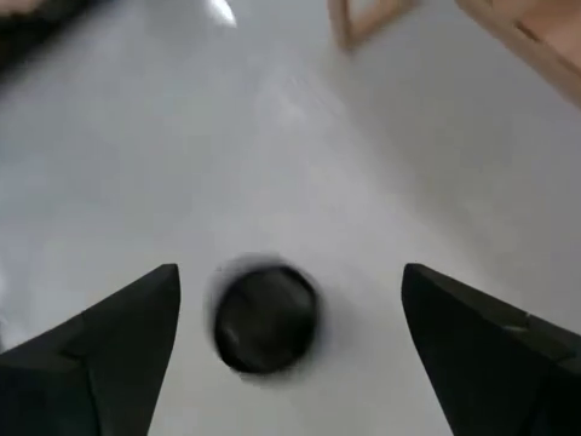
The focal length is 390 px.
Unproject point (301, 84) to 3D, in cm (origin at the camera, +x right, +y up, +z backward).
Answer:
(1.1, 13.1, -38.6)

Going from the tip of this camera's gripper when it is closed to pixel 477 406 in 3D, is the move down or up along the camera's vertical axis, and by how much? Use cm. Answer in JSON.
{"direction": "down", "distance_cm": 1.9}

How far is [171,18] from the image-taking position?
44.8 cm

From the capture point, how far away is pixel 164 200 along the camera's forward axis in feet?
1.276

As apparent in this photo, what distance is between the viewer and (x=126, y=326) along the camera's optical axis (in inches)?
2.63

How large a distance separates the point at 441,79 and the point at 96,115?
36.8 centimetres

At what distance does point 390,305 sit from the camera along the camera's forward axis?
32.1cm

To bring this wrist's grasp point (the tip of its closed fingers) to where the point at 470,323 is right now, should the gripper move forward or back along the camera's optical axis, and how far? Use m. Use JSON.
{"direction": "back", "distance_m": 0.029}

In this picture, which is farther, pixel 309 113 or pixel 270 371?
pixel 309 113

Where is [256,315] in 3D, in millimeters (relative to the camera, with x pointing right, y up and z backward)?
(-16, -45, -179)

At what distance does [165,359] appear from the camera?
8.7 centimetres

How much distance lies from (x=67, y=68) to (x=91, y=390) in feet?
1.731

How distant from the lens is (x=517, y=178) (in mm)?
324

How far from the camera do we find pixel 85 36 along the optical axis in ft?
1.554

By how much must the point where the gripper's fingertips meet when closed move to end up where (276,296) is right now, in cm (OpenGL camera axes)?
(-0.8, -1.8, -7.3)

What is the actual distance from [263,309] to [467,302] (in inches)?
4.40

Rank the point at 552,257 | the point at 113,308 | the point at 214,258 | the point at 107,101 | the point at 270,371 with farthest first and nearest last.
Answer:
the point at 107,101 → the point at 214,258 → the point at 552,257 → the point at 270,371 → the point at 113,308

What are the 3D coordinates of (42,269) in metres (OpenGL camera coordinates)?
(-0.269, -0.056, -0.402)

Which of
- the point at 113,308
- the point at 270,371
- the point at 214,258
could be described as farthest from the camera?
the point at 214,258

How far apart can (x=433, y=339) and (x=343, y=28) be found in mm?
340

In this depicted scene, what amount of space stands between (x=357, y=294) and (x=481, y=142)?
163 millimetres

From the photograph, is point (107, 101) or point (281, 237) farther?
point (107, 101)

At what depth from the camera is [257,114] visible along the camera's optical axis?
0.389 m

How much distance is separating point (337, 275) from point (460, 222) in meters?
0.107

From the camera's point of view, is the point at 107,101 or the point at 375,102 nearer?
the point at 375,102

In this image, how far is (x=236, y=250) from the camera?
1.178ft

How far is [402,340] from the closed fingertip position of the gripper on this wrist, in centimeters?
23.3
